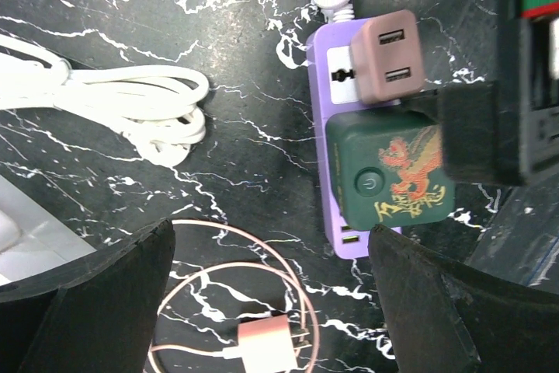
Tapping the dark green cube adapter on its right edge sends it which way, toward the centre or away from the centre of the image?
toward the centre
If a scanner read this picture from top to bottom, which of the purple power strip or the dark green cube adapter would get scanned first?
the purple power strip
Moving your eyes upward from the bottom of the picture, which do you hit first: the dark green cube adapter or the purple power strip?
the dark green cube adapter
